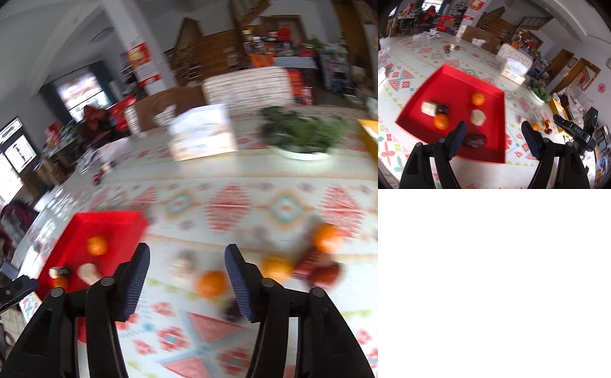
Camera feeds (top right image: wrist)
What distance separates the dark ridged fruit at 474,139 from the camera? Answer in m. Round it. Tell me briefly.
The distance between the lens and the dark ridged fruit at 474,139 is 0.16 m.
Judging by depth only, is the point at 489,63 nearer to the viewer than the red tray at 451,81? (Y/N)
N
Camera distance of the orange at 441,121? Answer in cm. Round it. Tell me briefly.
Looking through the camera, the orange at 441,121 is about 15 cm away.
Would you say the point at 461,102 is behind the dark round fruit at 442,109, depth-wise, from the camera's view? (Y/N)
Y
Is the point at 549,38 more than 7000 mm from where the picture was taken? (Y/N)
N
